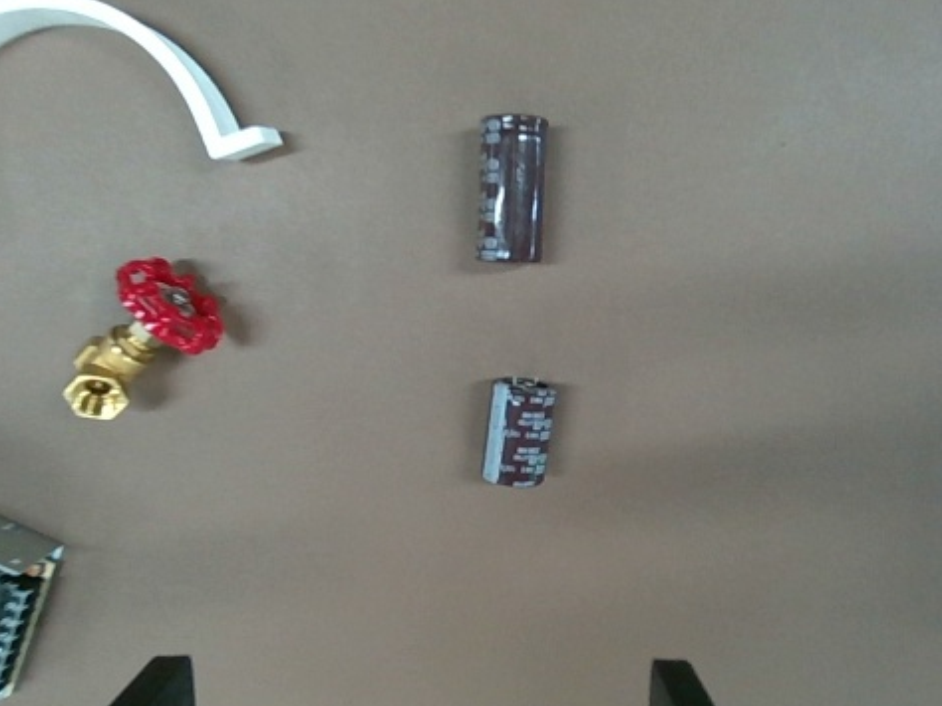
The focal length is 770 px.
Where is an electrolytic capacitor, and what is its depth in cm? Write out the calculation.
Location: (511, 174)
Endpoints: (510, 262), (515, 115)
Span in pixels = sqrt((515 - 510)**2 + (262 - 115)**2) = 147 px
Physical span ~ 6.1 cm
Depth = focal length * physical span / span in pixels = 770 * 6.1 / 147 = 32.0 cm
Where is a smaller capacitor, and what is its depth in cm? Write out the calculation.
Location: (519, 426)
Endpoints: (512, 486), (526, 378)
Span in pixels = sqrt((526 - 512)**2 + (486 - 378)**2) = 109 px
Physical span ~ 5.0 cm
Depth = focal length * physical span / span in pixels = 770 * 5.0 / 109 = 35.3 cm
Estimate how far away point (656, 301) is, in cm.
36.2
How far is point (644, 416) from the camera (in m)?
0.373
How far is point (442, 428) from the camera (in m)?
0.379
